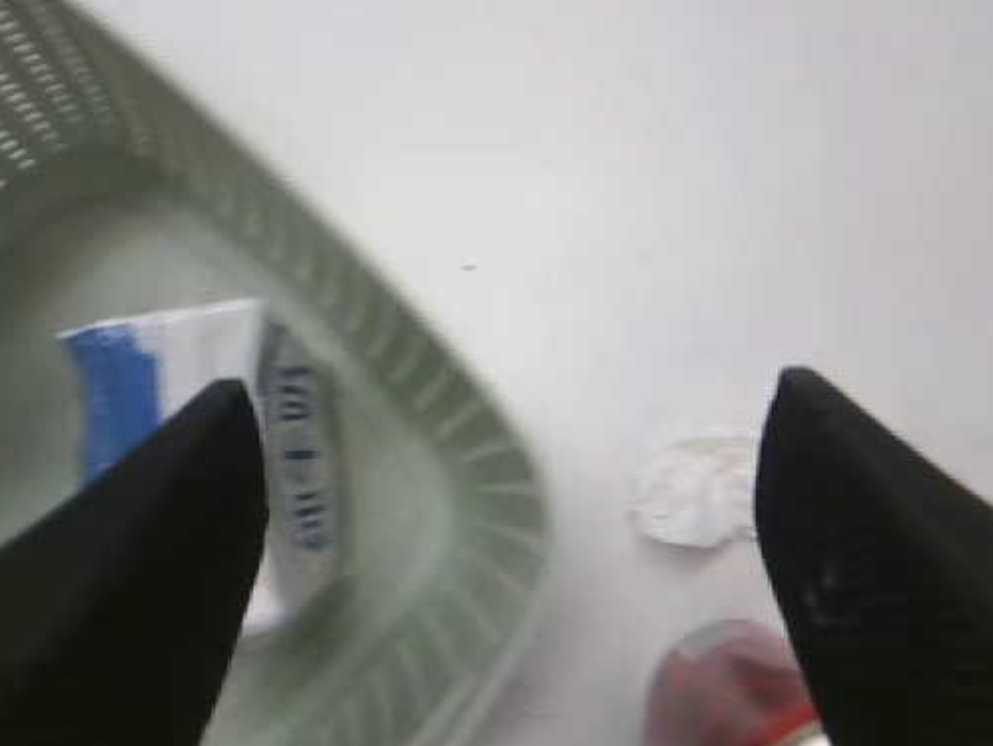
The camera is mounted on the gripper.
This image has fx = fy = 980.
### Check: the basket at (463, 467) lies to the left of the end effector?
yes

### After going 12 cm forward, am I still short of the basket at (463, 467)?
yes

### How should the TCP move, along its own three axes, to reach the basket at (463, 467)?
left 1.6 cm, then down 13.5 cm, then forward 17.8 cm

